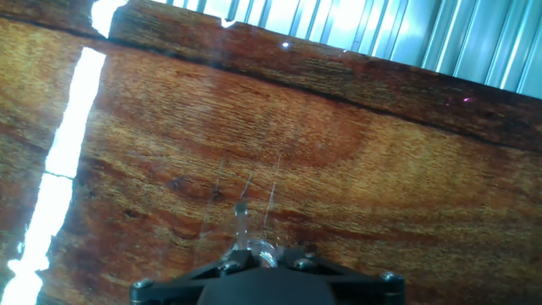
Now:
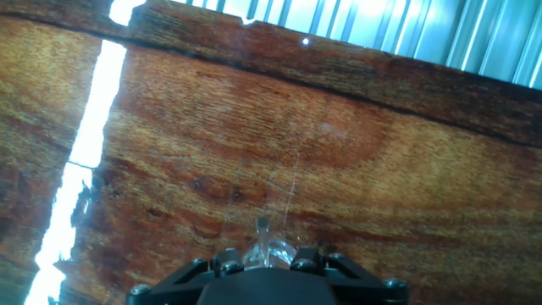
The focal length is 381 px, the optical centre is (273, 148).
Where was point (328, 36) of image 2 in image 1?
[307, 39]
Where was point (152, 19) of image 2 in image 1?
[131, 18]
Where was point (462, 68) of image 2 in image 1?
[437, 70]
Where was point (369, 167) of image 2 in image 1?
[348, 166]
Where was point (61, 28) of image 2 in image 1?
[38, 26]
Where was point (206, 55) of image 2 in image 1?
[186, 55]
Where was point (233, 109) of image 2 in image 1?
[213, 109]
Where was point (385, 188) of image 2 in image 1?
[364, 187]
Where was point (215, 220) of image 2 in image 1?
[194, 221]
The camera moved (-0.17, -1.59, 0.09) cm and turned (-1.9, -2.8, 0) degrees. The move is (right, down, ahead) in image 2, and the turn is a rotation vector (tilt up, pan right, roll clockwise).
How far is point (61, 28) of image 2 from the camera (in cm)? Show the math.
In image 1: (38, 26)
Lens distortion: small
Corrected for the turn = (38, 26) rotated by (1.9, 2.8, 0) degrees = (61, 16)
Parallax in y = 16 - 28 = -12 px
Pixels from centre = 16 - 148 = -132 px
Depth = (focal length * move down - pixels from centre * move ahead) / parallax = (381 * (-1.59) - (-132) * 0.09) / (-12) = (-605.79 - (-11.88)) / (-12) = -593.91 / (-12) = 49.5 cm
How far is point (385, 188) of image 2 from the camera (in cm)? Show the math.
In image 1: (364, 187)
Lens distortion: small
Corrected for the turn = (364, 187) rotated by (1.9, 2.8, 0) degrees = (384, 175)
Parallax in y = 175 - 188 = -13 px
Pixels from centre = 175 - 148 = 27 px
Depth = (focal length * move down - pixels from centre * move ahead) / parallax = (381 * (-1.59) - 27 * 0.09) / (-13) = (-605.79 - 2.43) / (-13) = -608.22 / (-13) = 46.8 cm
